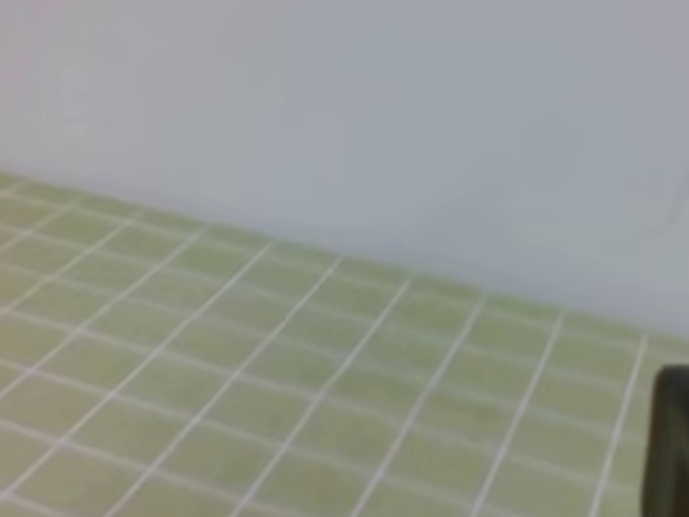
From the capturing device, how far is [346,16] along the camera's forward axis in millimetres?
612

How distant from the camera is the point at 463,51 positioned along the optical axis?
0.596m

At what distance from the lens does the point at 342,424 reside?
0.539 m

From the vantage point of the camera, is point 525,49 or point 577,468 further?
point 525,49

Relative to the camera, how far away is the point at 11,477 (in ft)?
1.584

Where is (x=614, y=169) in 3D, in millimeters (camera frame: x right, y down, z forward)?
(152, -50, 595)

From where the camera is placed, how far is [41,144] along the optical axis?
74.7 cm

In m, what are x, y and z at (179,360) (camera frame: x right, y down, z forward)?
(-0.088, 0.054, 0.576)

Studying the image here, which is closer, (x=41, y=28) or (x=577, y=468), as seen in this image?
(x=577, y=468)

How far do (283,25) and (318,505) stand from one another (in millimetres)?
291

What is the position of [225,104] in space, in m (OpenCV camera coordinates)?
(-0.075, -0.098, 0.674)

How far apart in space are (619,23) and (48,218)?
38.3 centimetres

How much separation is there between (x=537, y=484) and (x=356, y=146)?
243mm

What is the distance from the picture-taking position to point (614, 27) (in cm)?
55.5

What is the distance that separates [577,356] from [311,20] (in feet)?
0.818

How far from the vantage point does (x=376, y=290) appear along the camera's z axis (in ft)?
2.182

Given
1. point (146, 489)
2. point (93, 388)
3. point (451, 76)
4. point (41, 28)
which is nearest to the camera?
point (146, 489)

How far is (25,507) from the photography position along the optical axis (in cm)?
46.8

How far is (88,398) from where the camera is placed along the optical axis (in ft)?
1.761

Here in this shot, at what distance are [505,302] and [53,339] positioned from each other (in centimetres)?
26.8

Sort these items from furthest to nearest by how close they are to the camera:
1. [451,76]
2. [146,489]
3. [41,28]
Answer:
[41,28], [451,76], [146,489]

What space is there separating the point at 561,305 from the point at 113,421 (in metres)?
0.283
